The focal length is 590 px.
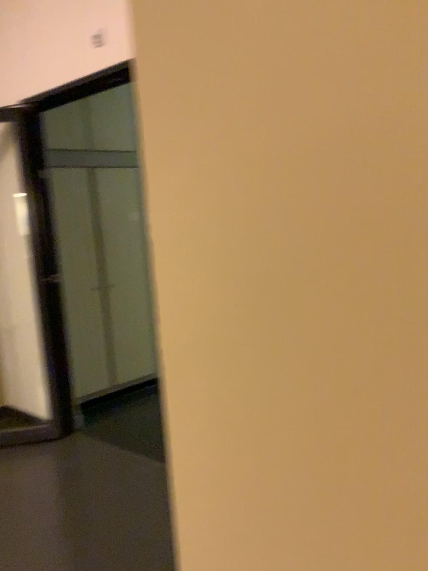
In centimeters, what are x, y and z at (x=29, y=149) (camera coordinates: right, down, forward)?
(-128, -95, 408)

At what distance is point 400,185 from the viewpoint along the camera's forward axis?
68 centimetres

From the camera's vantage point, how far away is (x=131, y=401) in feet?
14.7

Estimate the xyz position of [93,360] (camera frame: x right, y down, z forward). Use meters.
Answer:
(-0.87, 0.54, 4.21)

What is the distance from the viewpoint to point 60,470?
342cm

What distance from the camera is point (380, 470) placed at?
76 cm

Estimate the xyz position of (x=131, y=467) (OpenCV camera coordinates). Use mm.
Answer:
(-482, 1063, 3401)

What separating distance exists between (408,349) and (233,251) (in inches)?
11.5

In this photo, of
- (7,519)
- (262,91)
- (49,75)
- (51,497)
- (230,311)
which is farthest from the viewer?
(49,75)

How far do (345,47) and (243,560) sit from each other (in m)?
0.79

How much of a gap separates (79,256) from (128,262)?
397 mm

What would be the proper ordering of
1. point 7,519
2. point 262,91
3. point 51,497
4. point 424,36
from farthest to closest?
1. point 51,497
2. point 7,519
3. point 262,91
4. point 424,36

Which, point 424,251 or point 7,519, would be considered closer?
point 424,251

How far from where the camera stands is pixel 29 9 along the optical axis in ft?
11.4

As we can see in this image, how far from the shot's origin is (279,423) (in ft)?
2.87

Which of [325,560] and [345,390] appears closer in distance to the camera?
[345,390]

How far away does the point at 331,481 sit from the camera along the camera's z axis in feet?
2.68

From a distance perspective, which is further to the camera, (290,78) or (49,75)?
(49,75)

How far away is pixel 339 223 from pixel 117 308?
12.6 ft

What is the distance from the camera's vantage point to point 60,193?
4397 mm

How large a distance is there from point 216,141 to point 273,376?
1.16 ft

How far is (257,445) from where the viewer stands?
2.98 ft

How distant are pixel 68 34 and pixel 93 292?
1.80 metres
